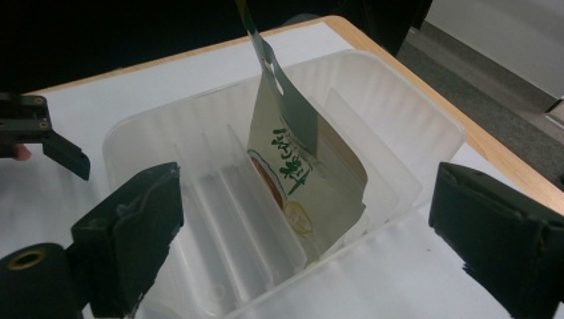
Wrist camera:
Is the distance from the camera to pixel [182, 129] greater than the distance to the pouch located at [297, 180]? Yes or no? Yes.
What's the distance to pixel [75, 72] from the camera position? ~65.8 cm.
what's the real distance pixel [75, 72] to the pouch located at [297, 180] ~70.5 cm.
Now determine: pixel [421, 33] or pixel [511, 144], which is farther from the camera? Pixel [421, 33].
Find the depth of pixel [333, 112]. ~28.0 cm.
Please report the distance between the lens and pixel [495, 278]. ~6.8 cm.
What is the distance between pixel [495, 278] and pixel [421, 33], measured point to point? ~196.9 cm.
